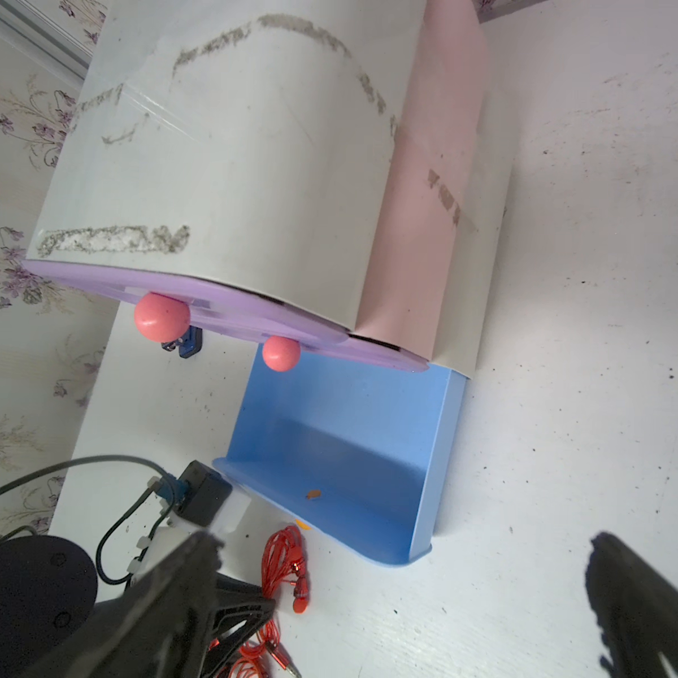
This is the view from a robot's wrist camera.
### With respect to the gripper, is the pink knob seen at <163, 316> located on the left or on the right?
left

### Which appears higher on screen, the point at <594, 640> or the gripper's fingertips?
the gripper's fingertips

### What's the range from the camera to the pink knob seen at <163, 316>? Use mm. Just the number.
176

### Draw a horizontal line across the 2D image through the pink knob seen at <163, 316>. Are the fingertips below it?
yes

